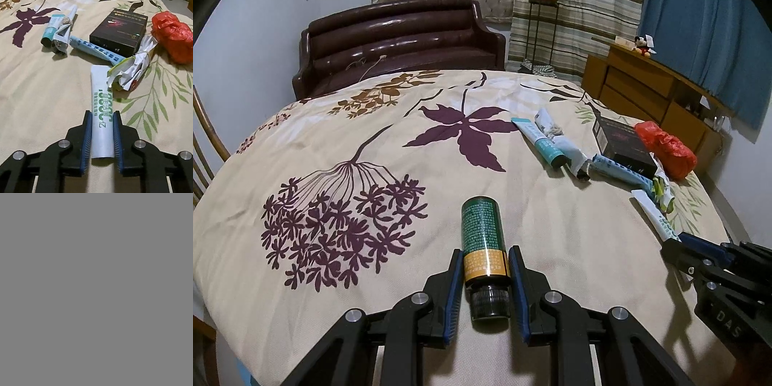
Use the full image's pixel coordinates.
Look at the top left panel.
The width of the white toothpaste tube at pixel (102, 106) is 0.017 metres.
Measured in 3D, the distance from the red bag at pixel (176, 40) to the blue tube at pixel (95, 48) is 0.093 metres.
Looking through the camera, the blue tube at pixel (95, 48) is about 0.165 metres away.
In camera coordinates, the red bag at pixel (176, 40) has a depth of 0.150 metres.
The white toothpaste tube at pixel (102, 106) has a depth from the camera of 0.122 metres.
